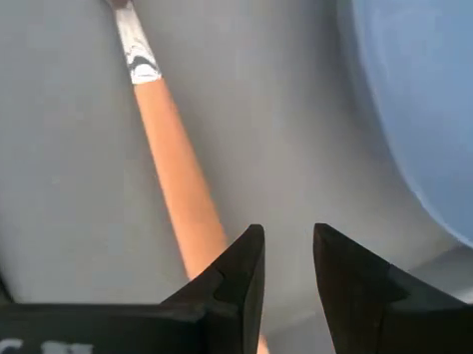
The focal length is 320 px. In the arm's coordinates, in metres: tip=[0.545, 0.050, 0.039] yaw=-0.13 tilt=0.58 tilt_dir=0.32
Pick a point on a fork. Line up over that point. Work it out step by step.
Fork: at (172, 164)
Spot straight below the gripper: (279, 237)
Gap right in the image: about -0.036 m
Gap up in the image: about 0.027 m
Image right, in the arm's axes = (cos(yaw), sin(yaw)) = (cos(-0.13), sin(-0.13)) = (0.992, -0.130)
Image up, in the arm's axes = (-sin(yaw), cos(yaw)) = (0.130, 0.992)
Move = gap right * image right + gap up * image up = -0.036 * (0.992, -0.130) + 0.027 * (0.130, 0.992) = (-0.032, 0.031) m
New position = tip + move = (0.545, 0.050) + (-0.032, 0.031) = (0.513, 0.081) m
Length of the move = sqrt((-0.032)^2 + 0.031^2) = 0.045 m
Lined up before the move (within 0.02 m)? 0.045 >= 0.02, so no
